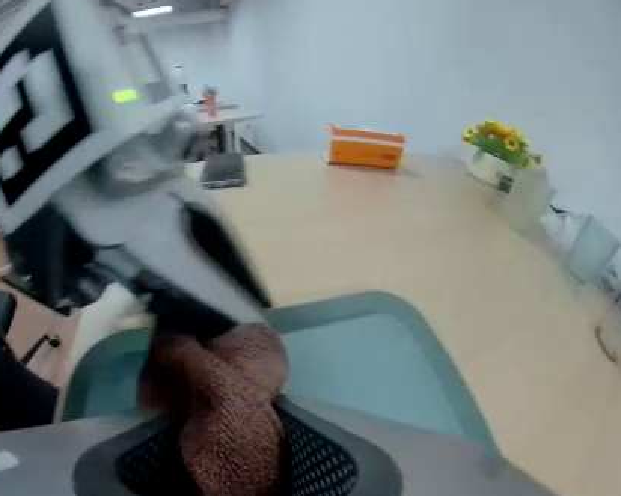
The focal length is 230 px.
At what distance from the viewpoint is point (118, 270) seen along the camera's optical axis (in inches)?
3.03

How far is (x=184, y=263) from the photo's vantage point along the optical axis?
9.1 cm

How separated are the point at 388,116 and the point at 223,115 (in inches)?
38.99

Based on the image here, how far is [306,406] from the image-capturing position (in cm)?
8.6

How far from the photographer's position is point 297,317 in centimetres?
15.3

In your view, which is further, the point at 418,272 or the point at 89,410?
the point at 418,272

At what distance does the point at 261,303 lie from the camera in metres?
0.14

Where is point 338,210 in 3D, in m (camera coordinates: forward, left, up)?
(0.316, -0.038, 0.051)

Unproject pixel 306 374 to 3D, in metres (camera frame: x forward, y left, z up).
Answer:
(0.129, -0.001, -0.078)

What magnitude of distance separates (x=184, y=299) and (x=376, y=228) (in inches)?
9.74

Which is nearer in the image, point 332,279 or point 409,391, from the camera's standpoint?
point 409,391

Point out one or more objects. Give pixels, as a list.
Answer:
- bunched reddish-brown cloth (223,422)

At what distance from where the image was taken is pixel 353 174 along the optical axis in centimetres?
44.6

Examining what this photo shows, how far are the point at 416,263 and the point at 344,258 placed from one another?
0.08 m

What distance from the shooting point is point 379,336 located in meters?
0.16

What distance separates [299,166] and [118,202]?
1.373ft

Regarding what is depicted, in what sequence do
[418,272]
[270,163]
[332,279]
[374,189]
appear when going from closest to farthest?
[332,279] → [418,272] → [374,189] → [270,163]

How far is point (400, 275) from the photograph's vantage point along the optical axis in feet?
0.73
